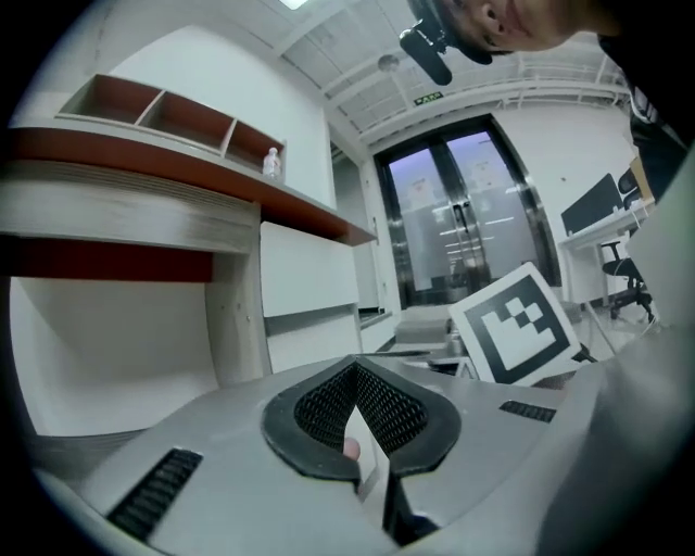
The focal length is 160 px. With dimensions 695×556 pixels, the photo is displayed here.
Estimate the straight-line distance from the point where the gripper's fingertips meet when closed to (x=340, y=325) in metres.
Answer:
0.208

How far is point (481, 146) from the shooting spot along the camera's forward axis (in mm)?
1454

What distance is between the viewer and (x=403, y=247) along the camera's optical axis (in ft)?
6.705

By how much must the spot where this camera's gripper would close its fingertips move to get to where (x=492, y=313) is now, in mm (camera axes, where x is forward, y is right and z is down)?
(-32, 74, -31)

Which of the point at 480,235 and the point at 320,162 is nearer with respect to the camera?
the point at 320,162

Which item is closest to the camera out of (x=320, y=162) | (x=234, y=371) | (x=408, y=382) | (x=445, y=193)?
(x=408, y=382)

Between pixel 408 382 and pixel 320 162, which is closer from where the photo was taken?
pixel 408 382

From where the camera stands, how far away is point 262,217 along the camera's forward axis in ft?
0.754

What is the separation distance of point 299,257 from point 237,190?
4.74 inches

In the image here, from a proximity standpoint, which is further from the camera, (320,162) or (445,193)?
(445,193)

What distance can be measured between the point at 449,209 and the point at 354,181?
53.70 inches

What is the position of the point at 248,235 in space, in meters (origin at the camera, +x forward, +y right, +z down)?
(0.182, -0.130, -0.051)

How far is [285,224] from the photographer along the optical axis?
10.56 inches

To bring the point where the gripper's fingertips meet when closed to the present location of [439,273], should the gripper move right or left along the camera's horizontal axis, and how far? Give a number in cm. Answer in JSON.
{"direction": "right", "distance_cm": 101.4}

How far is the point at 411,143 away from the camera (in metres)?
1.958

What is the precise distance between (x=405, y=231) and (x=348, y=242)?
1.872 m

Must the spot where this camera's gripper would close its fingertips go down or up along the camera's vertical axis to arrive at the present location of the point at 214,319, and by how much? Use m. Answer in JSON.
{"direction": "down", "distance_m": 0.044}

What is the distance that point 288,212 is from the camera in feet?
0.775

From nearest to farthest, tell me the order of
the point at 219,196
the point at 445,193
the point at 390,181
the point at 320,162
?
the point at 219,196
the point at 320,162
the point at 445,193
the point at 390,181

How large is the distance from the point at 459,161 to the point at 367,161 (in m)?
1.228

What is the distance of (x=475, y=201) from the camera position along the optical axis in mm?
1562

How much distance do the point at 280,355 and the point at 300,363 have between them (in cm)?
3.7

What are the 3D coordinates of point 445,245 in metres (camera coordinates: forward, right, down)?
(1.763, 1.098, -0.354)

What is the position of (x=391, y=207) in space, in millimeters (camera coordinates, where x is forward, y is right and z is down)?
(2120, 536, -934)

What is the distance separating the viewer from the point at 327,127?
1.187 meters

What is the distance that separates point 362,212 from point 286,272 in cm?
213.0

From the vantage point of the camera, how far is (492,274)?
1464mm
